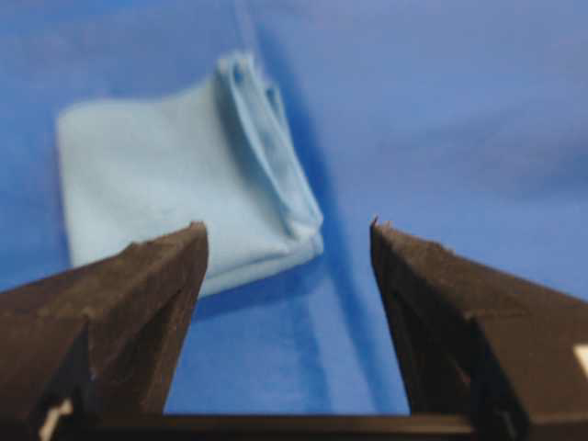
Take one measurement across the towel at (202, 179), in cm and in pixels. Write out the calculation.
True size: about 14.5 cm
Endpoints: (66, 224), (294, 150)
Size in the image = sqrt((294 - 66)^2 + (224 - 150)^2) = 240 px
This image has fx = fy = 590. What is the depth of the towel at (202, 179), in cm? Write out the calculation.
Distance = focal length * true size / size in the image = 590 * 14.5 / 240 = 35.6 cm
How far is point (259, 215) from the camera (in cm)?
33.6
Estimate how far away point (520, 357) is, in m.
0.09
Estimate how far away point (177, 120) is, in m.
0.39
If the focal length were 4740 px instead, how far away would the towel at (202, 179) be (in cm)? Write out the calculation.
Distance = focal length * true size / size in the image = 4740 * 14.5 / 240 = 286.4 cm
